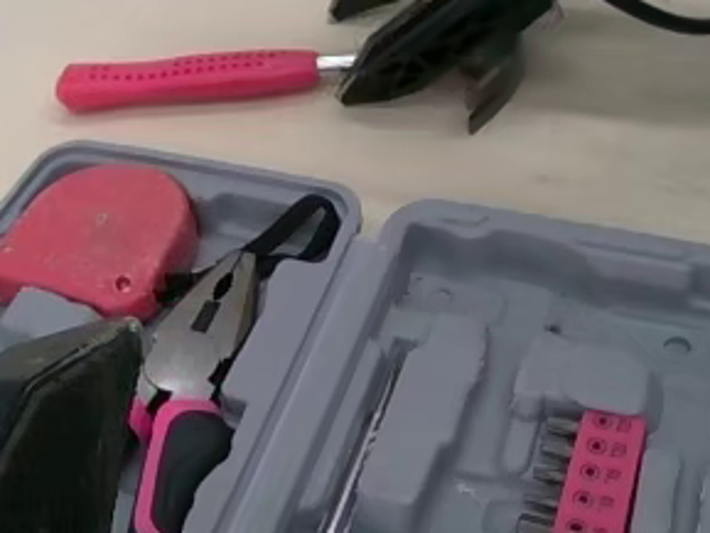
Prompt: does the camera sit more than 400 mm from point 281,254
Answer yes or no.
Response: no

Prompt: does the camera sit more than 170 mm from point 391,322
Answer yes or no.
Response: yes

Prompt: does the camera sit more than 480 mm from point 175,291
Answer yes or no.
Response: no

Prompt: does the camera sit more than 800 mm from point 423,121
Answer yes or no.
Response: no

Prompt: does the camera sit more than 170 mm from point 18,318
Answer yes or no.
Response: yes

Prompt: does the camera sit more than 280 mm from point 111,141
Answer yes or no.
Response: yes

